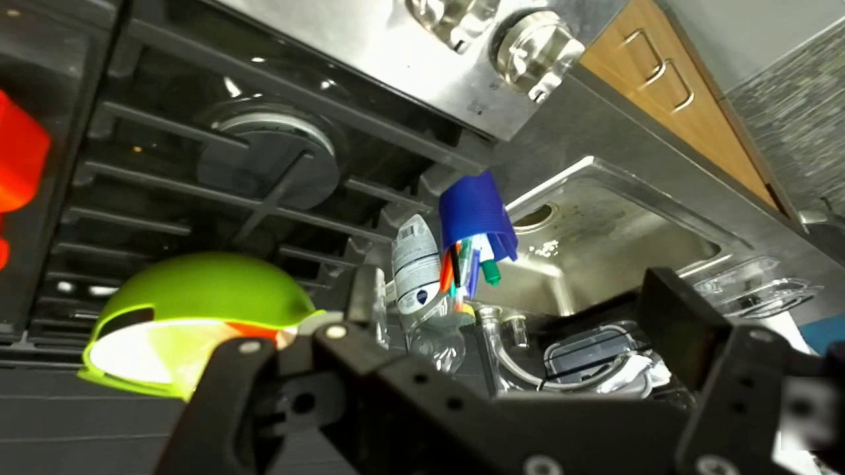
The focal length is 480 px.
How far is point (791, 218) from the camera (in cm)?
88.7
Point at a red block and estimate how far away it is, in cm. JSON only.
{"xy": [20, 152], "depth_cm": 23.7}
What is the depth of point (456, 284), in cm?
50.4
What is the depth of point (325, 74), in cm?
29.3
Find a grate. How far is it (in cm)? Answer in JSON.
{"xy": [166, 185], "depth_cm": 33.3}
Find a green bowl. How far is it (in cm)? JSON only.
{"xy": [218, 284], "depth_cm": 36.3}
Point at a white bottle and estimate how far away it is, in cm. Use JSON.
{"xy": [415, 257], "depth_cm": 54.8}
